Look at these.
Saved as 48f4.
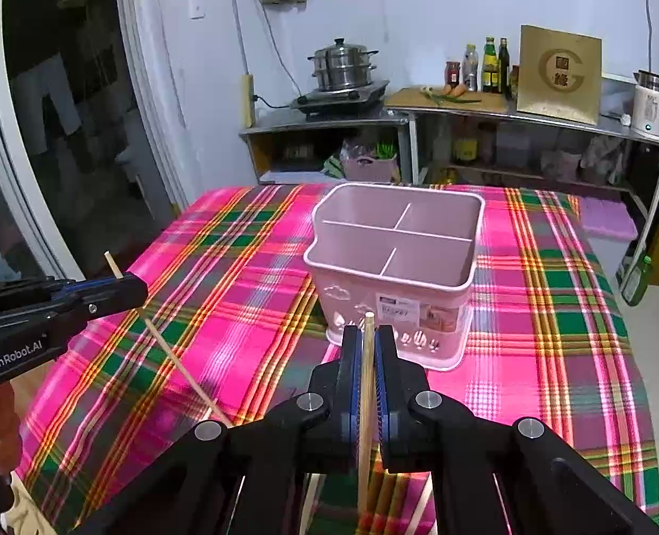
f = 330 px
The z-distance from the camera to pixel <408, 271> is 1.0 ft.
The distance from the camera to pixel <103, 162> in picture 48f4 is 8.4 ft.
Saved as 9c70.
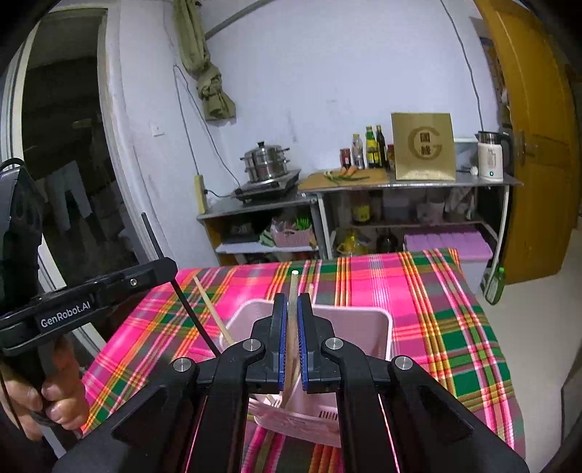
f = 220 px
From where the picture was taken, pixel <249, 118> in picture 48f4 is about 4.3 ft away.
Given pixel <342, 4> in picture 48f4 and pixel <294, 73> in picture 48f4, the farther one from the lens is pixel <294, 73> in picture 48f4.
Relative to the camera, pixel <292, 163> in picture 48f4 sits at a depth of 4.8 ft.
